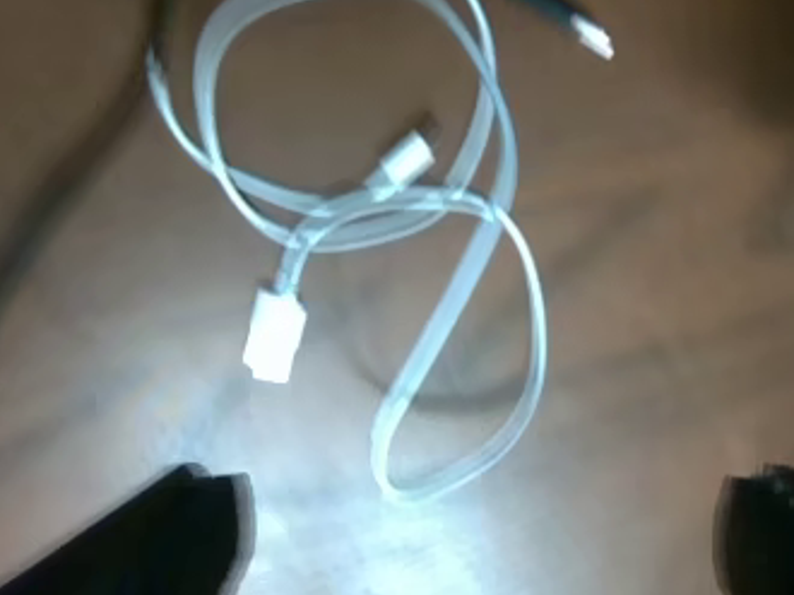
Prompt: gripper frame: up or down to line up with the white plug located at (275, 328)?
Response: Shift down.

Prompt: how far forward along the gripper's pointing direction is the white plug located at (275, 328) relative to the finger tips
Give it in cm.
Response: Something like 15.2 cm.

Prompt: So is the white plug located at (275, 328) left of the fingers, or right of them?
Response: Looks like left.

